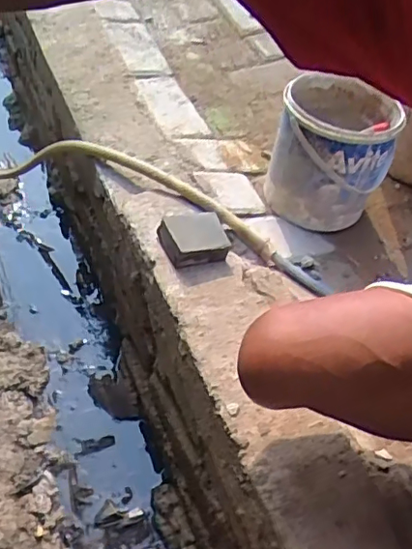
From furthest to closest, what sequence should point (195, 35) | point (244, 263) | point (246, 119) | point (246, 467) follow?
point (195, 35) > point (246, 119) > point (244, 263) > point (246, 467)

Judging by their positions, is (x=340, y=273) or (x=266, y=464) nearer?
(x=266, y=464)

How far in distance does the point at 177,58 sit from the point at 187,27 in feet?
0.42

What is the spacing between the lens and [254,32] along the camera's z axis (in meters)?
1.23

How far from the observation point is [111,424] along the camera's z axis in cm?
100.6

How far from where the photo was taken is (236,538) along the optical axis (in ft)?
2.30

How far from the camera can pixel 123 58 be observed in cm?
112.1

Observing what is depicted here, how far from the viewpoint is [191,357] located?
694 mm

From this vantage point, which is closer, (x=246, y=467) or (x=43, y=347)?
(x=246, y=467)

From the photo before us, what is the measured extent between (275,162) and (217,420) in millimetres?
444

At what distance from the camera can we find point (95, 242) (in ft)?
3.42

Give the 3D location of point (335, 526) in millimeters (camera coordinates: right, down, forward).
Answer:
(135, 264, 579)

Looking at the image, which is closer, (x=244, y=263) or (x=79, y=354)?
(x=244, y=263)

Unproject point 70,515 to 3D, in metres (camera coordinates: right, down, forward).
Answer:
(-0.225, 0.400, 0.904)

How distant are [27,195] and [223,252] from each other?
0.72 meters

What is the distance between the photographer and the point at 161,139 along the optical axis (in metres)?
0.98

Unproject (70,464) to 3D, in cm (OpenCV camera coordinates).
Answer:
(-23.7, 33.2, 95.3)

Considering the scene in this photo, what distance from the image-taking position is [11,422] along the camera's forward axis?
3.229ft

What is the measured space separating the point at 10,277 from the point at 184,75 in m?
0.56

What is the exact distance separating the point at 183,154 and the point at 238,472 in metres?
0.56

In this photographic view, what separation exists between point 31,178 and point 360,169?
823 mm

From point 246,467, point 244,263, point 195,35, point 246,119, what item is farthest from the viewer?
point 195,35

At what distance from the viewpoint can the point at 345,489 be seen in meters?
0.61
